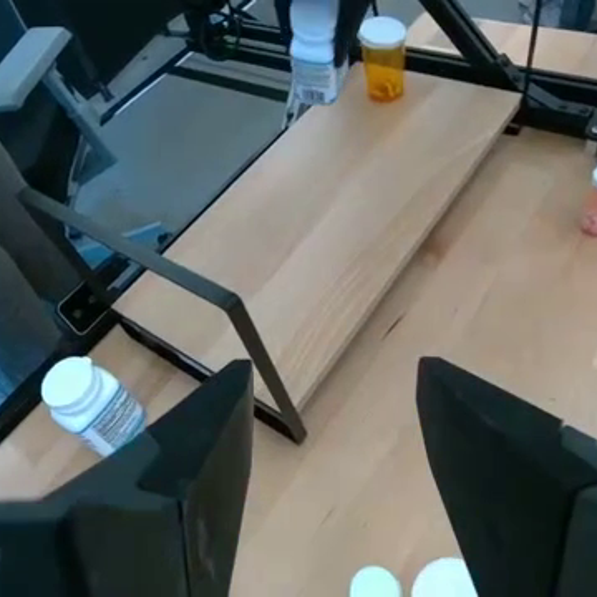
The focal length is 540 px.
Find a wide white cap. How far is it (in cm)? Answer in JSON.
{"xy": [70, 382], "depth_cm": 38.0}
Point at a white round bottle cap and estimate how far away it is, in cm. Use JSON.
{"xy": [383, 32], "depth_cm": 52.8}
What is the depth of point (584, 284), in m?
0.443
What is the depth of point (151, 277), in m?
0.483
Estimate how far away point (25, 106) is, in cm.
115.0
